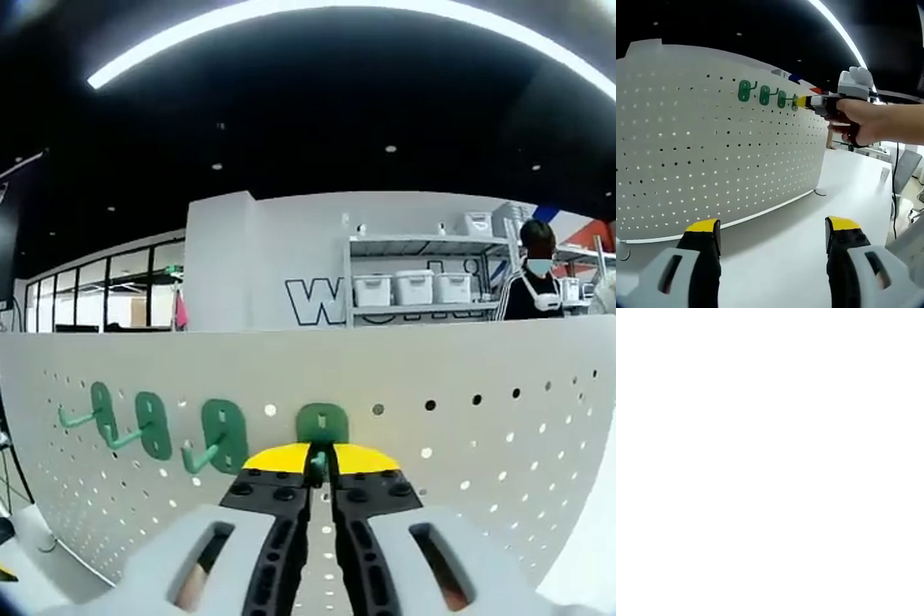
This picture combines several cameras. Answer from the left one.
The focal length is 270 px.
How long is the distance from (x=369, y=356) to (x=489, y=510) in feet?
0.432

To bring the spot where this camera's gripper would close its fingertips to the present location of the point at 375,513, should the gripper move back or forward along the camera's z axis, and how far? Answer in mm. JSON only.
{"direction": "back", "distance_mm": 69}

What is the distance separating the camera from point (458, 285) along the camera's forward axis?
1.926m

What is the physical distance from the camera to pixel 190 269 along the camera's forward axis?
2.666m

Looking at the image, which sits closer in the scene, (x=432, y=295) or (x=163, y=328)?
(x=432, y=295)

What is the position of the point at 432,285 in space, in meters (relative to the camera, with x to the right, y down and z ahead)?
(0.972, -0.182, 1.980)

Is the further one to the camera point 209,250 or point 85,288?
point 85,288

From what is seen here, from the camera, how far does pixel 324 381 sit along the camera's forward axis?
0.400 ft

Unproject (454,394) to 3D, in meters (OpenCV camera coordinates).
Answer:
(0.071, 0.042, 0.113)

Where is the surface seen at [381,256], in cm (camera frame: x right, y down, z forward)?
(67.2, -47.8, 239.3)

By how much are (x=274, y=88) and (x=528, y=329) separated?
7.444 feet

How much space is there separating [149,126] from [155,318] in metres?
2.461

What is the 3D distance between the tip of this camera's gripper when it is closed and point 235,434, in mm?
53

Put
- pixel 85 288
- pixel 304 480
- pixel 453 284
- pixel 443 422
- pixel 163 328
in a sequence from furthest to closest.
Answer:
1. pixel 85 288
2. pixel 163 328
3. pixel 453 284
4. pixel 443 422
5. pixel 304 480

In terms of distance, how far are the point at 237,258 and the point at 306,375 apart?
2.647m

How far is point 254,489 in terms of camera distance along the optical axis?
0.065 metres

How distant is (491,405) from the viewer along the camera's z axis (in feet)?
0.359

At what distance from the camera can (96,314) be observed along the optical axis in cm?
348.7

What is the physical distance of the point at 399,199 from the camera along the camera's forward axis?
2.531 meters

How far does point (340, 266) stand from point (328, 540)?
2540mm

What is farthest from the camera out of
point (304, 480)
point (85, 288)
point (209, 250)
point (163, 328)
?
point (85, 288)

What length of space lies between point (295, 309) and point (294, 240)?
68.2 centimetres

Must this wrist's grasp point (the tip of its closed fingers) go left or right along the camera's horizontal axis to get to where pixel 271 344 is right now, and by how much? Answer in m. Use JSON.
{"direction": "left", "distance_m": 0.032}

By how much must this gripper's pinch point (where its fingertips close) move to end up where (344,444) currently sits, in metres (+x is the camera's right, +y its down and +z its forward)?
(0.001, 0.002, -0.016)

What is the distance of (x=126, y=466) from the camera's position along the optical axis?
0.136 meters

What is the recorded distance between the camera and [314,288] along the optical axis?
8.534 ft
